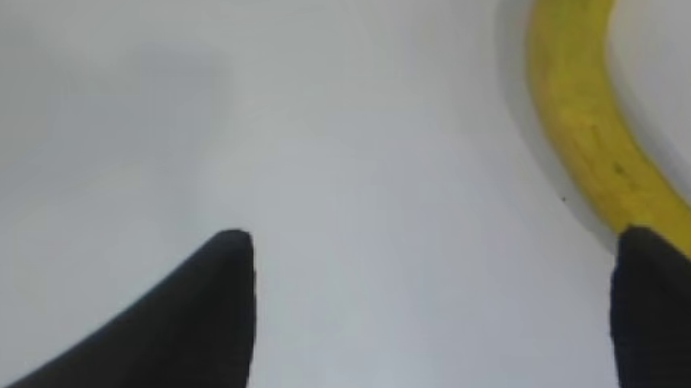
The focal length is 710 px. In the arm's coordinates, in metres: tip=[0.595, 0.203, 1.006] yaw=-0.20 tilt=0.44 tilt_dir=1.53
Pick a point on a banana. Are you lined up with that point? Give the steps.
Banana: at (593, 102)
Spot straight below the gripper: (461, 188)
Gap right in the image ≈ 0.058 m
Gap up in the image ≈ 0.040 m
Image right, in the arm's axes = (cos(yaw), sin(yaw)) = (cos(-0.20), sin(-0.20)) = (0.980, -0.199)
Image up, in the arm's axes = (-sin(yaw), cos(yaw)) = (0.199, 0.980)
Move = gap right · image right + gap up · image up = 0.058 · (0.980, -0.199) + 0.040 · (0.199, 0.980) = (0.065, 0.028) m
Goal = tip + move = (0.595, 0.203) + (0.065, 0.028) = (0.660, 0.231) m
Length of the move = √(0.065² + 0.028²) = 0.071 m
Lined up (within 0.02 m)? 0.071 ≥ 0.02, so no
